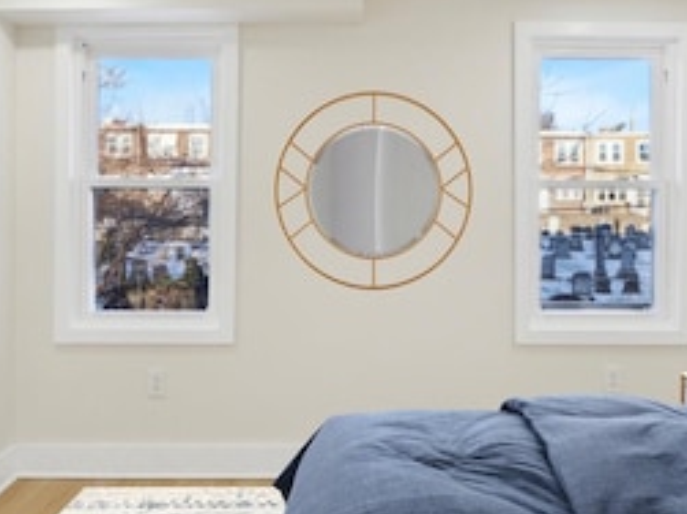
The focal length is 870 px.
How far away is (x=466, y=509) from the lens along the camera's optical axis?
2.19m

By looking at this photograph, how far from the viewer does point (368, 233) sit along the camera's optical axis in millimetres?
4525

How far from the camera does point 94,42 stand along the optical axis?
4.55 metres

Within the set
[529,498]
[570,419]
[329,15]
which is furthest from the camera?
[329,15]

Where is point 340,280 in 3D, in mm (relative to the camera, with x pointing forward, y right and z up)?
(4542, -8, -113)

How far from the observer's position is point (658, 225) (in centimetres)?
462

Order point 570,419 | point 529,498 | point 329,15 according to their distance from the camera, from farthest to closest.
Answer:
1. point 329,15
2. point 570,419
3. point 529,498

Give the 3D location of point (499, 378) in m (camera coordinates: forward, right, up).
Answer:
(4.55, 0.82, -0.63)

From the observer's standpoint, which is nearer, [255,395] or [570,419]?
[570,419]

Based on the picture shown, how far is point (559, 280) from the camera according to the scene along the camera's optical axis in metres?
4.63

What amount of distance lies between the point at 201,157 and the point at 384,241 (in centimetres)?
107

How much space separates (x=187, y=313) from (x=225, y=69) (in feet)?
4.24

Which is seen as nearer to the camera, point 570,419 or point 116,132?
point 570,419

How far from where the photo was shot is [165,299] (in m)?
4.65

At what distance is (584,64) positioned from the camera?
15.0 feet

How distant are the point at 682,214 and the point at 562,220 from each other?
0.62 m

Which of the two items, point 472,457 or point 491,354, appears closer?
point 472,457

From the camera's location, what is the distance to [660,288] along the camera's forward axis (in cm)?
461

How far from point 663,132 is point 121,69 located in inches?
115

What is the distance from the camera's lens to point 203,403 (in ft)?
15.0

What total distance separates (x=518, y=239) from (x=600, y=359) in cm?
77

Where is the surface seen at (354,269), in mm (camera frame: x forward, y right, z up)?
(4541, 63, -56)

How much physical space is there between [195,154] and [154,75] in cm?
48
